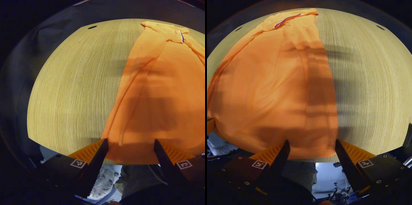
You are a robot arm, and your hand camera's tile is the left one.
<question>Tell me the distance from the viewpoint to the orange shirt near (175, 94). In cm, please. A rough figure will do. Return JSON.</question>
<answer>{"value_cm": 13}</answer>
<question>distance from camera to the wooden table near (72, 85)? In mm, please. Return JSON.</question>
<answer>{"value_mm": 222}</answer>
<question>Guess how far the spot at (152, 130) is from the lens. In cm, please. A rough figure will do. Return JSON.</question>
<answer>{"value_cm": 13}</answer>
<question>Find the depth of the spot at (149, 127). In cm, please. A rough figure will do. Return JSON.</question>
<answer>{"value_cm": 13}</answer>
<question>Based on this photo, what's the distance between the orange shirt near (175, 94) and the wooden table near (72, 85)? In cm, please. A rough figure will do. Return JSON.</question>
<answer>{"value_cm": 23}</answer>
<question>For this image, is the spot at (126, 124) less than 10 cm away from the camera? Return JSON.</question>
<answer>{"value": false}</answer>
